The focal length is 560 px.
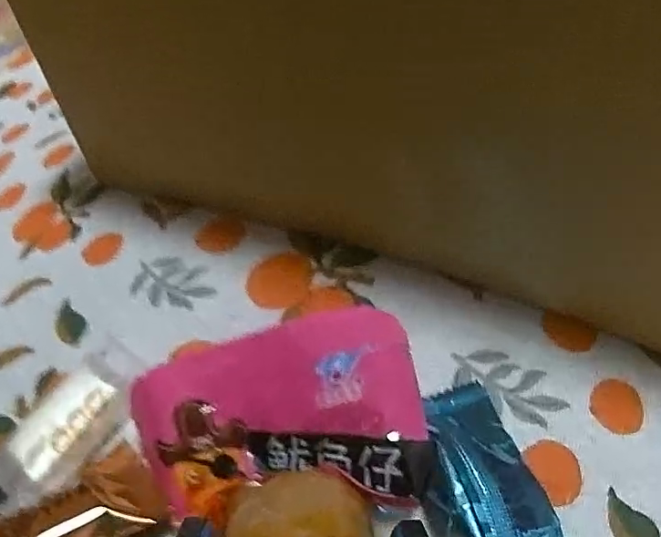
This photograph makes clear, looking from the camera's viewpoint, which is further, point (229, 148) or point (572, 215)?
point (229, 148)

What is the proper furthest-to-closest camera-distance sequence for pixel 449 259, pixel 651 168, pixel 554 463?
pixel 449 259 > pixel 554 463 > pixel 651 168

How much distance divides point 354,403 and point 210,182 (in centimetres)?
12.1

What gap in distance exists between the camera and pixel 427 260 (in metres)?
0.191

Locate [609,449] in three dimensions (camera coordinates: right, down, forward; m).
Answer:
(0.083, 0.049, 0.144)

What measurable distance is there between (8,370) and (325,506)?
144 mm

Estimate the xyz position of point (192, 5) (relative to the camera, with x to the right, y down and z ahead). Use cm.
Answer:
(-3.8, -7.8, 14.8)

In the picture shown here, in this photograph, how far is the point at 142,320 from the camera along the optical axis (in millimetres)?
195

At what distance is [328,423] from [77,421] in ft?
0.262

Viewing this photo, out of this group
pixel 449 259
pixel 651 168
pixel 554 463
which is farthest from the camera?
pixel 449 259

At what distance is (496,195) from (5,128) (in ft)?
1.068

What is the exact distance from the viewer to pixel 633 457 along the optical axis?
0.142 meters

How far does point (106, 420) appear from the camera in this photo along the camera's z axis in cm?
15.7

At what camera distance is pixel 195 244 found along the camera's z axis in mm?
218

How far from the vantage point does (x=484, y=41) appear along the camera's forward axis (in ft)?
0.394

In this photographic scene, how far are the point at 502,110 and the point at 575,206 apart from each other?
33mm

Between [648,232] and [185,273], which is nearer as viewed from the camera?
[648,232]

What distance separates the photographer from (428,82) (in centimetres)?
13.6

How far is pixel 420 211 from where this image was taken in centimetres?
17.4

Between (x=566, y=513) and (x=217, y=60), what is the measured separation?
6.49 inches

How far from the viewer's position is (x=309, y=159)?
18.0 centimetres

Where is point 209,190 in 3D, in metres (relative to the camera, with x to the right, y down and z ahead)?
(-0.047, -0.032, 0.219)

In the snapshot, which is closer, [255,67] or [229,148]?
[255,67]
